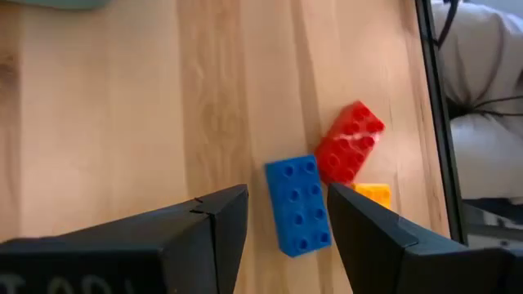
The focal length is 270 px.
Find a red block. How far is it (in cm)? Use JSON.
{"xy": [347, 143], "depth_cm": 19.2}
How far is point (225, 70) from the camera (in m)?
0.19
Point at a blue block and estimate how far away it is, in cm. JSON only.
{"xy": [292, 176], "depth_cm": 17.3}
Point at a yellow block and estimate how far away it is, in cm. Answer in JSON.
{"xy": [374, 191], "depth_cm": 19.3}
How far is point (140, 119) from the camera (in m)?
0.17
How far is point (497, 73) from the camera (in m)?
0.64
